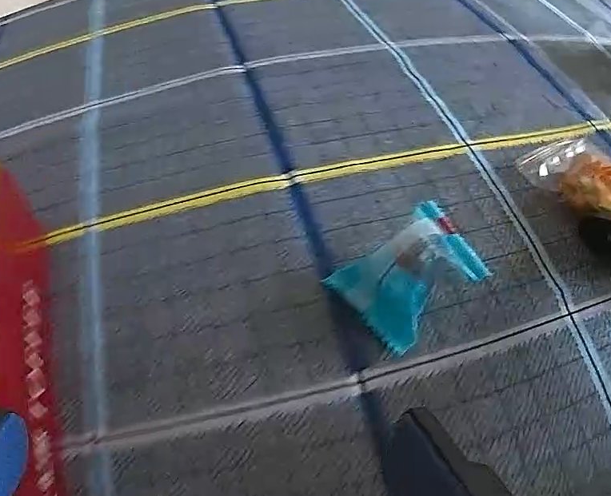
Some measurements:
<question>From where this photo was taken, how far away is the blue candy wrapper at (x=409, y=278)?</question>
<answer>0.183 meters</answer>
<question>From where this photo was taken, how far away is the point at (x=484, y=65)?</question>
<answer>0.308 meters</answer>
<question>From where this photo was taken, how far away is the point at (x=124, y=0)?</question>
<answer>0.384 meters</answer>
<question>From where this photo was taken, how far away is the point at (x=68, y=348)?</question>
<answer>0.182 meters</answer>
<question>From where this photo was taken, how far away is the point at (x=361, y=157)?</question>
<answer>0.249 meters</answer>
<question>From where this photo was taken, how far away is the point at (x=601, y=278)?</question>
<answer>0.206 meters</answer>
